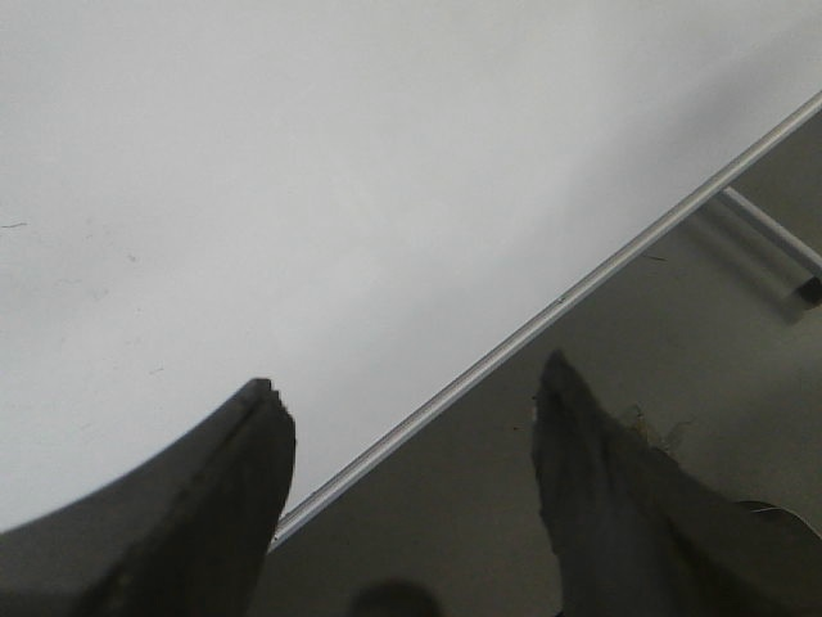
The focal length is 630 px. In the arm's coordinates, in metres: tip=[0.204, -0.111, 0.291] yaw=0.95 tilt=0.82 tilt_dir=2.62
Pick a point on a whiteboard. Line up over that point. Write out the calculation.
Whiteboard: pixel (324, 198)
Going straight down, the gripper lands at: (454, 579)
Offset right in the image: about -0.069 m
Offset up in the image: about 0.188 m
Image right, in the arm's axes = (cos(yaw), sin(yaw)) = (cos(0.95), sin(0.95)) = (0.582, 0.813)
Image up, in the arm's axes = (-sin(yaw), cos(yaw)) = (-0.813, 0.582)
Move = offset right * image right + offset up * image up = -0.069 * (0.582, 0.813) + 0.188 * (-0.813, 0.582) = (-0.193, 0.053) m
Goal = tip + move = (0.204, -0.111) + (-0.193, 0.053) = (0.011, -0.058) m
Length of the move = sqrt((-0.193)^2 + 0.053^2) = 0.200 m
Already lined up (within 0.02 m)? 0.200 >= 0.02, so no
